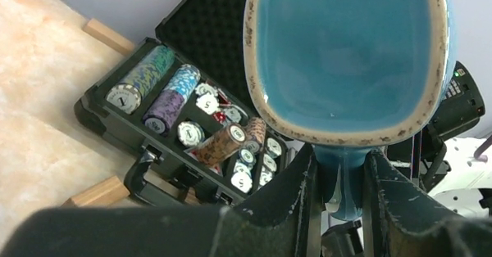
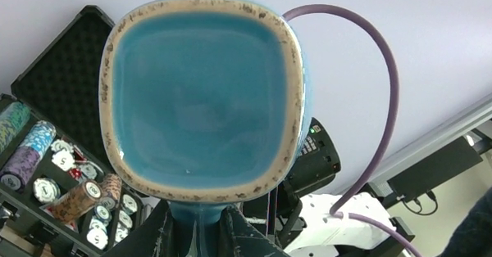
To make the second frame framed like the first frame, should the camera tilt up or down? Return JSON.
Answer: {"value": "down"}
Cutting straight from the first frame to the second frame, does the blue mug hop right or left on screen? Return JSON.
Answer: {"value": "left"}
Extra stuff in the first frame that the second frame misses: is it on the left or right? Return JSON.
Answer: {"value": "left"}
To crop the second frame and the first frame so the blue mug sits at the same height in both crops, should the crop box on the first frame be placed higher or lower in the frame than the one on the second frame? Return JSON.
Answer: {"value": "higher"}
